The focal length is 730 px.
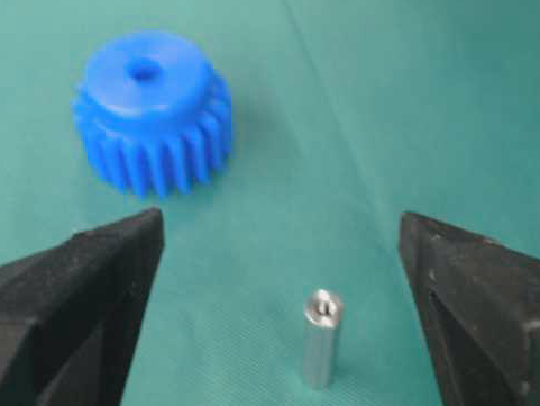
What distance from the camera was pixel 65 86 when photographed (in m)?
0.355

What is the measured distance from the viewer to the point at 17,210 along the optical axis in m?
0.306

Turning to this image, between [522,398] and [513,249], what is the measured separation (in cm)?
20.3

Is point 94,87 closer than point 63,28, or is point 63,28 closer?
point 94,87

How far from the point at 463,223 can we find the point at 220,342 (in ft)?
0.361

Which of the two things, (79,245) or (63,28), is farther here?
(63,28)

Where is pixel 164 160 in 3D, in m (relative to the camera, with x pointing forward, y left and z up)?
(0.296, 0.043, 0.017)

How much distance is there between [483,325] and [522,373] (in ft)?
0.045

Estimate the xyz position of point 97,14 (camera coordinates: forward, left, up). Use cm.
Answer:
(39.1, 9.2, 10.1)

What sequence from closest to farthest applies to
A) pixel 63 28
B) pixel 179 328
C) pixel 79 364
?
pixel 79 364 → pixel 179 328 → pixel 63 28

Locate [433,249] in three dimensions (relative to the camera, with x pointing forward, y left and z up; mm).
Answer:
(131, -29, -8)

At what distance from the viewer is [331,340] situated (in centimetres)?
22.7

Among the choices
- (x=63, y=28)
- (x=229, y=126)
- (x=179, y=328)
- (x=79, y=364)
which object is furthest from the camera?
(x=63, y=28)

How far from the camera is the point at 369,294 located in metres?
0.277

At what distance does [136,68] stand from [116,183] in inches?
1.90

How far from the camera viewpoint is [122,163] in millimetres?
298

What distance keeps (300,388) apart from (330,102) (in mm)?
144

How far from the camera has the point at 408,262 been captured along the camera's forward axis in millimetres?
150

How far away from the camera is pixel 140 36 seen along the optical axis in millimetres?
309

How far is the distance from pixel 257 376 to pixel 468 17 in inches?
9.03

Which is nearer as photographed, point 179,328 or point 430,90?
point 179,328

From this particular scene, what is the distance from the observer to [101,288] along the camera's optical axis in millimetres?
118

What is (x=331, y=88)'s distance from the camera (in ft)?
1.148
